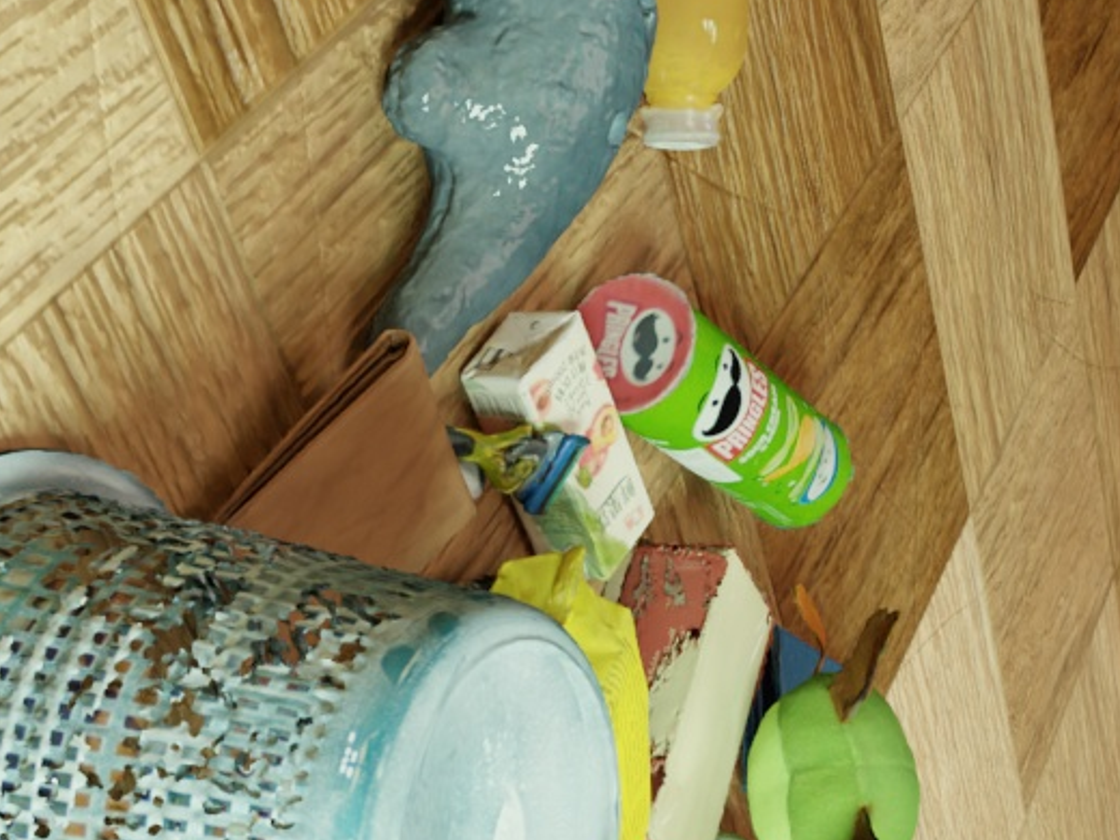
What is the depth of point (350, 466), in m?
0.763
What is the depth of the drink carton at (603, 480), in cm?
91.9
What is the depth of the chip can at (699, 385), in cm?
104.0
